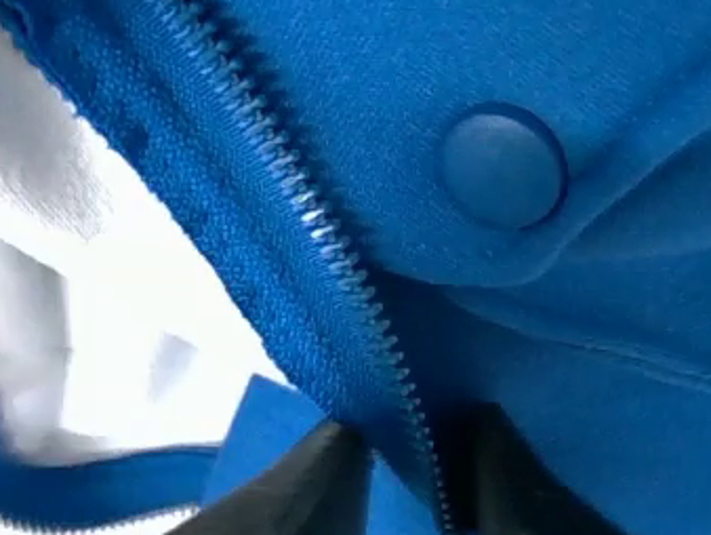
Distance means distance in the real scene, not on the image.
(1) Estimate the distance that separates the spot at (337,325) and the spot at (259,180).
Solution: about 2.3 cm
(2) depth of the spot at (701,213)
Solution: about 10.6 cm
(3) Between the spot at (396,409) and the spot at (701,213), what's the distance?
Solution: about 5.2 cm
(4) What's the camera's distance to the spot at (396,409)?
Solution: about 12.4 cm
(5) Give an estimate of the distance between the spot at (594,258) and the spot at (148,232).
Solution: about 6.7 cm
